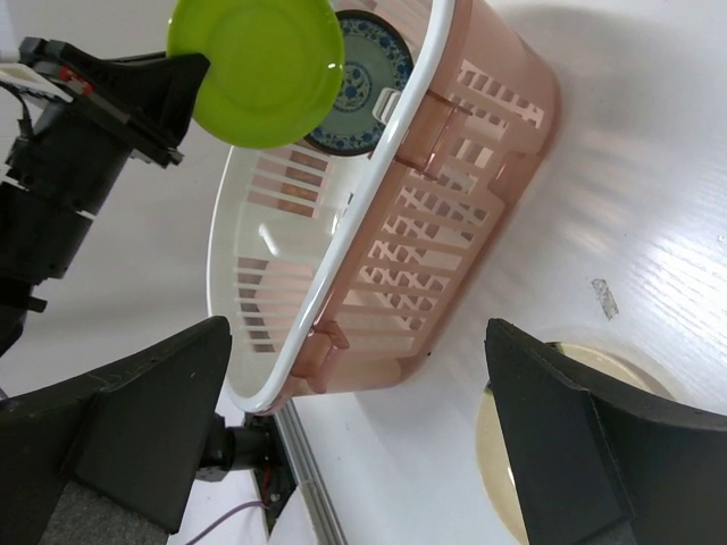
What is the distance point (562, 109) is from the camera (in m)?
0.37

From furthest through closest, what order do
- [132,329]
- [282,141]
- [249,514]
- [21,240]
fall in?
[132,329], [249,514], [282,141], [21,240]

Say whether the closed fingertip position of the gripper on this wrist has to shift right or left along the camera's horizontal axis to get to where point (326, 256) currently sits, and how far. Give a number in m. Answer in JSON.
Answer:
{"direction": "left", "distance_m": 0.026}

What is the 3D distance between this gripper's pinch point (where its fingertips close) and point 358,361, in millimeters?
241

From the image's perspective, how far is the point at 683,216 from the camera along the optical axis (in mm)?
282

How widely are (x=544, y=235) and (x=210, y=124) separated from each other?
299mm

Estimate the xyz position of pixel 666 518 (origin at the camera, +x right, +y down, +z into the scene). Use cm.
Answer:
(4.0, 3.4, 6.1)

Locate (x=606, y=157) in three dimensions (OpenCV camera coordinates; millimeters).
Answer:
(174, -84, 332)

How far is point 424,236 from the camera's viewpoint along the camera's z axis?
0.34 meters

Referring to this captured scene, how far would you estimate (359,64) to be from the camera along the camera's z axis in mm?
490

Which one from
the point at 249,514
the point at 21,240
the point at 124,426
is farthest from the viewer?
the point at 249,514

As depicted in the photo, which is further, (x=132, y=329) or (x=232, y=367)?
(x=132, y=329)

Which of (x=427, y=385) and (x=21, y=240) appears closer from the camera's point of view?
(x=21, y=240)

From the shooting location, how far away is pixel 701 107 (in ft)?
0.93

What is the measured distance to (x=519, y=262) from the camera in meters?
0.38

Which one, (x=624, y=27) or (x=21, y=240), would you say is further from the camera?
(x=624, y=27)

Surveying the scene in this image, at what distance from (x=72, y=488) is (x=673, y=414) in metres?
0.10

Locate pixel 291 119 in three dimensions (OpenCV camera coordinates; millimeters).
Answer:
(-77, -140, 416)

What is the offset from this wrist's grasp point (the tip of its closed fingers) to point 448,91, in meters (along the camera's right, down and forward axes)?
(0.051, -0.126, 0.118)

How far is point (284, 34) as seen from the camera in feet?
1.25

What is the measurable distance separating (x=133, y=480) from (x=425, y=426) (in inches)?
14.66

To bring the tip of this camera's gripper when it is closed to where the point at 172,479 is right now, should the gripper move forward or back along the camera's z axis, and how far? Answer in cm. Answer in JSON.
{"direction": "back", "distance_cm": 4.2}

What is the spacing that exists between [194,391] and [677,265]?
0.957ft

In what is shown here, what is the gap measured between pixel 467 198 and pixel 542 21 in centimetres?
20.0

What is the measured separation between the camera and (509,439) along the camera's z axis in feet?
0.40

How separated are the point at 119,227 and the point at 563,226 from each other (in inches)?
25.77

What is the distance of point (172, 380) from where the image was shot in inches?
4.20
